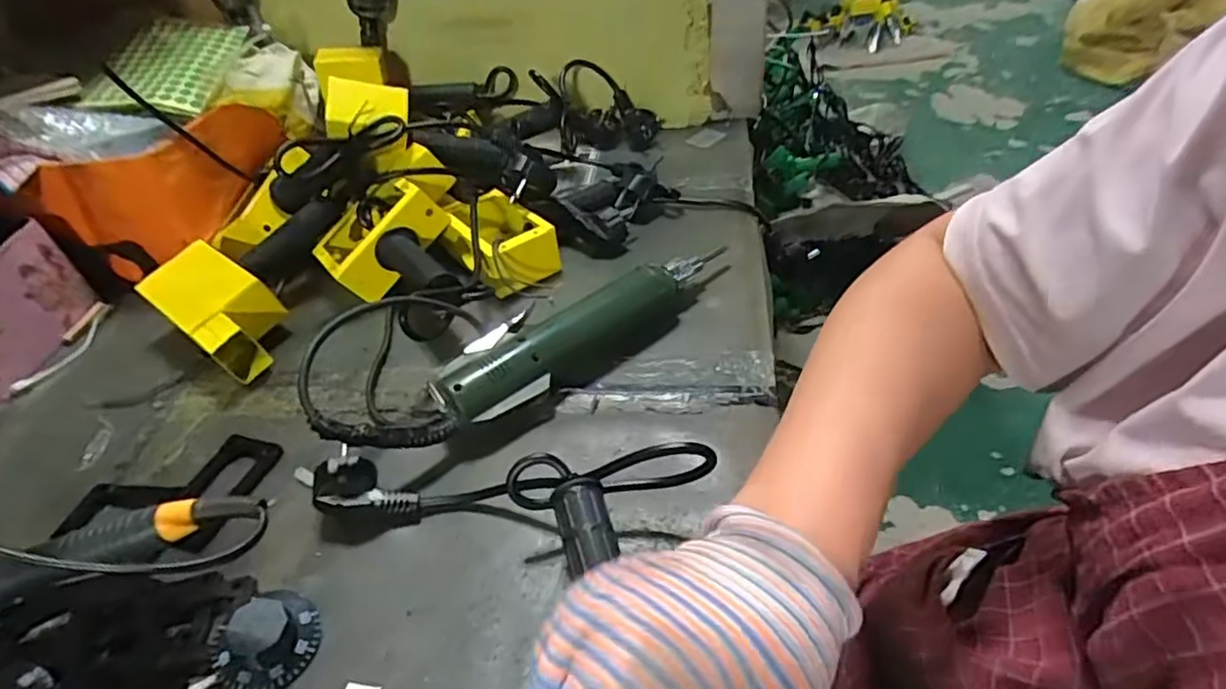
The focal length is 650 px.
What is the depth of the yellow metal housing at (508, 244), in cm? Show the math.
Opposite edges: (448, 197), (541, 281)
Real size ≈ 10.7 cm
Size in pixels = √((541 - 448)² + (281 - 197)²) = 125 px
Distance from the camera = focal length · real size / size in pixels = 650 · 10.7 / 125 = 55.6 cm
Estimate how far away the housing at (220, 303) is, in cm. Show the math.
Opposite edges: (162, 264), (273, 363)
Real size ≈ 11.5 cm
Size in pixels = √((273 - 162)² + (363 - 264)²) = 149 px
Distance from the camera = focal length · real size / size in pixels = 650 · 11.5 / 149 = 50.2 cm
